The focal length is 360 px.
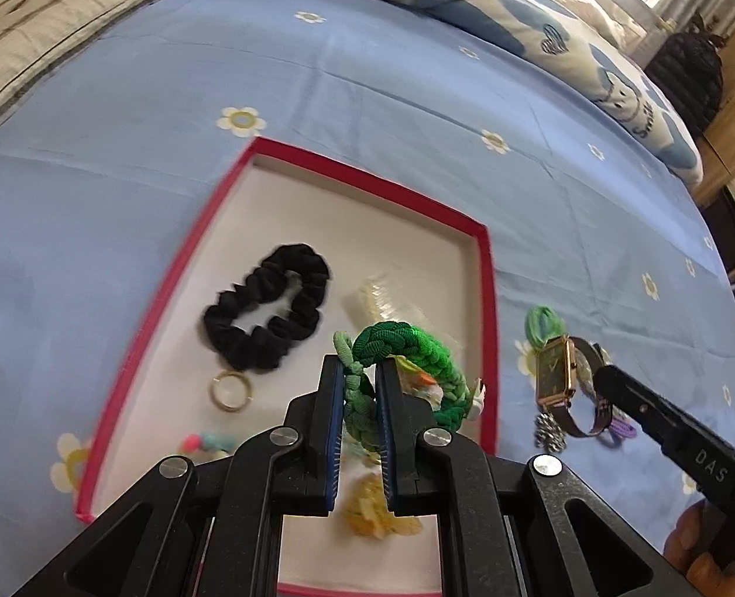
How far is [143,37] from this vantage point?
0.995ft

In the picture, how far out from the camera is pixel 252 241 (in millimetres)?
239

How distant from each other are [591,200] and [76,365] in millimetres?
620

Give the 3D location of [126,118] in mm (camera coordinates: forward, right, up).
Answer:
(244, -219, 160)

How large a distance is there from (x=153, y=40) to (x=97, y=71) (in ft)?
0.301

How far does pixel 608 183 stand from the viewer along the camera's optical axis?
0.525 m

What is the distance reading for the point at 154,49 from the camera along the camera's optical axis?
298 millimetres

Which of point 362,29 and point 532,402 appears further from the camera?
point 362,29

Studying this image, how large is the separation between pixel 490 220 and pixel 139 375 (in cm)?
32.7

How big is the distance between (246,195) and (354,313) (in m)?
0.121

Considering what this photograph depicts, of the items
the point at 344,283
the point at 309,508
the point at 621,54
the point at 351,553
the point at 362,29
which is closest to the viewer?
the point at 309,508

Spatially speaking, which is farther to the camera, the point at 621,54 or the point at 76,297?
the point at 621,54

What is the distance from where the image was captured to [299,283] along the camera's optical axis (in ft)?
0.768

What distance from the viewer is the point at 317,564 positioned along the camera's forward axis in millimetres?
156

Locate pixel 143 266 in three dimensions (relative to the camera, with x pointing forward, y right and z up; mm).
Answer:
(200, -143, 19)

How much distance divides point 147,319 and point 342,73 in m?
0.368

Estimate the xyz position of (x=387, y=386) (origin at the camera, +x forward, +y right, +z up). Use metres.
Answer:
(0.101, 0.006, -0.025)

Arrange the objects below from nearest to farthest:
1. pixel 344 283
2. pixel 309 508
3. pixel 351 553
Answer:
pixel 309 508, pixel 351 553, pixel 344 283

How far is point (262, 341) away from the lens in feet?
0.621

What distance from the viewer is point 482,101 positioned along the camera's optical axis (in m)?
0.473

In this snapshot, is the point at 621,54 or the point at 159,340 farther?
the point at 621,54

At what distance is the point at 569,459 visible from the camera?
0.799 feet

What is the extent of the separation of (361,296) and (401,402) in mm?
161
